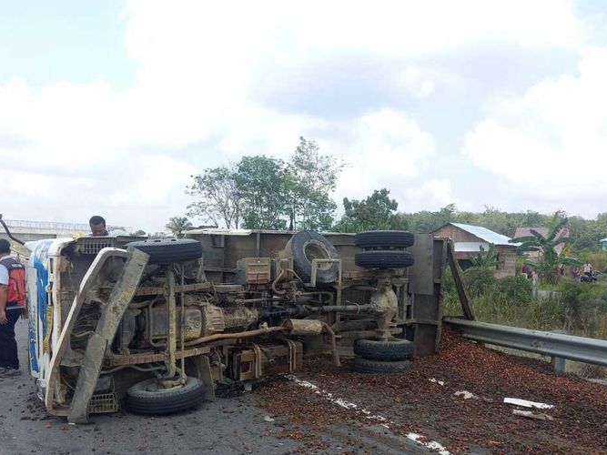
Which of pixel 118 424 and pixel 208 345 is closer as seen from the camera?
pixel 118 424

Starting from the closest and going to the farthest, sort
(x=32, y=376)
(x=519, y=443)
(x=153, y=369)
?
(x=519, y=443) < (x=153, y=369) < (x=32, y=376)

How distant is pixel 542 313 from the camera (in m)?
9.82

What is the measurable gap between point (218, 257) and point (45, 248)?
3.23m

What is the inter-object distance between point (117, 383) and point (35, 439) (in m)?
0.90

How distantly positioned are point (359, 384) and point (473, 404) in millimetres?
1362

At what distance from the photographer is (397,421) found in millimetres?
4759

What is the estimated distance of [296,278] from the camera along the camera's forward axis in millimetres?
6716

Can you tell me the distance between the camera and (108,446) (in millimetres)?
4309

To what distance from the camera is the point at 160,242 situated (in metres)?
5.28

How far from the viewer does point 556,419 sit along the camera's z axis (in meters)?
4.76

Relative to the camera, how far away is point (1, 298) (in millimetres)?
6756

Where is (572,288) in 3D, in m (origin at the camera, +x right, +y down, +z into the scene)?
(4.97, 1.13, 9.84)

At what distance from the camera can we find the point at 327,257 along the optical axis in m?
7.32

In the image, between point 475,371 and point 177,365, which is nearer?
point 177,365

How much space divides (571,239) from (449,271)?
1079 centimetres

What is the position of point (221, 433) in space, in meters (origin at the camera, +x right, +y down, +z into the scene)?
(-0.70, 1.77, 4.62)

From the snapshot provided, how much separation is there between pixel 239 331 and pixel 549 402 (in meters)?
3.35

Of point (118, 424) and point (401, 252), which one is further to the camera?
point (401, 252)

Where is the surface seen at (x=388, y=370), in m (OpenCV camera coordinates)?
(1.03, 1.75, 6.55)

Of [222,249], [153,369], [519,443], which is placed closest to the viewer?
[519,443]

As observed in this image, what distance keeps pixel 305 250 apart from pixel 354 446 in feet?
11.1

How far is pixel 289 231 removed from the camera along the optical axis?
335 inches
